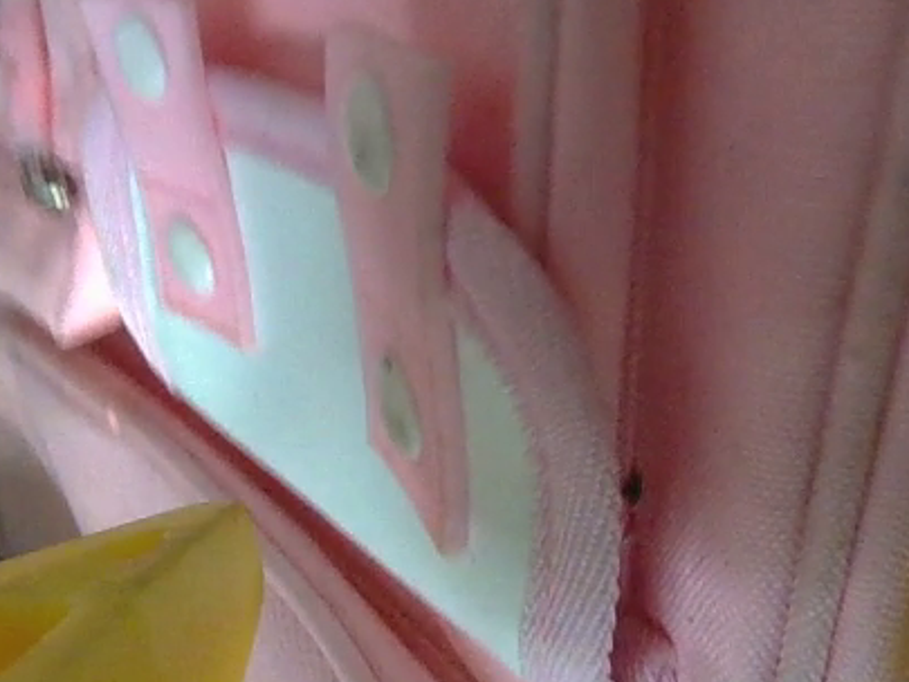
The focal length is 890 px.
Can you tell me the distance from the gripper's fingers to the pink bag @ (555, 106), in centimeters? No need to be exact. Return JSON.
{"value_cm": 5}

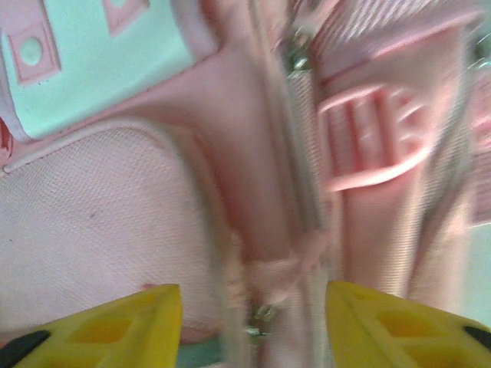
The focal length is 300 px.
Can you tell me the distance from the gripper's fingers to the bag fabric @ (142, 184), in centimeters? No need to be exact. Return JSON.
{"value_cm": 6}

